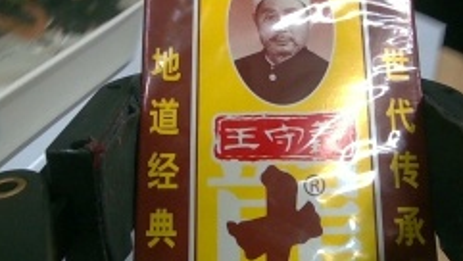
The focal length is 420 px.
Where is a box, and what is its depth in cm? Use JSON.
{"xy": [285, 231], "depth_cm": 7.3}
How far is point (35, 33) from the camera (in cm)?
21.9
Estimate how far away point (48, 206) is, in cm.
6.0
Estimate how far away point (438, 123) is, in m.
0.074
